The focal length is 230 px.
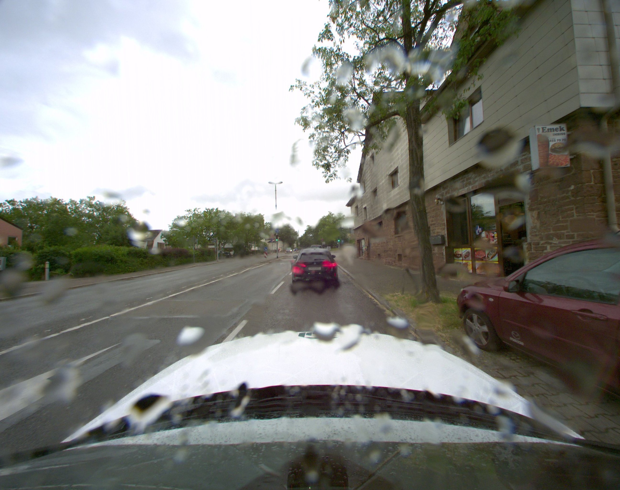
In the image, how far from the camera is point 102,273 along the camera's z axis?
16128mm

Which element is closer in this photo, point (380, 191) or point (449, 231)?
point (449, 231)

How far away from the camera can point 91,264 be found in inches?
610

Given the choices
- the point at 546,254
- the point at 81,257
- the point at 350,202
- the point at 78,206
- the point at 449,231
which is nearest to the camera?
the point at 546,254

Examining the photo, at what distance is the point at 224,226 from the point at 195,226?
6.04m

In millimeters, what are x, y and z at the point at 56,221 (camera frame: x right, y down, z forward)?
(-36896, -3085, 33236)

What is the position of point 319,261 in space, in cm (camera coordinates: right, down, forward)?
(20, 68, 876)

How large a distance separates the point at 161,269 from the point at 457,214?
22944 millimetres

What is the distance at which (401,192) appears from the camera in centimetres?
1259

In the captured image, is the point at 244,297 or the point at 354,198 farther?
the point at 354,198

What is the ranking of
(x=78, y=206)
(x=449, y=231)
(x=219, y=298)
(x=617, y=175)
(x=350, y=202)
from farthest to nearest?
(x=78, y=206) → (x=350, y=202) → (x=449, y=231) → (x=219, y=298) → (x=617, y=175)

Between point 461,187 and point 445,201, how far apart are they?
1025 millimetres

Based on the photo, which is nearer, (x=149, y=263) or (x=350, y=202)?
(x=149, y=263)

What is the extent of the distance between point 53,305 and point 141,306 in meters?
3.43

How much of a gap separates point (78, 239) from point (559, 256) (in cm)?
5200

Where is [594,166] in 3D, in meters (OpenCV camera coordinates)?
(5.60, -1.52, 4.64)

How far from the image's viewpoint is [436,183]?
9154 mm

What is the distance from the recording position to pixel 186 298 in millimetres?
7269

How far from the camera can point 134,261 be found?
18.8 metres

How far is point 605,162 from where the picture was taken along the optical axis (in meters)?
4.53

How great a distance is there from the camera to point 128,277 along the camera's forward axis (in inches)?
598

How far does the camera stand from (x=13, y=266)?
15596 mm

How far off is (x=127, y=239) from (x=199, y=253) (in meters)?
17.9
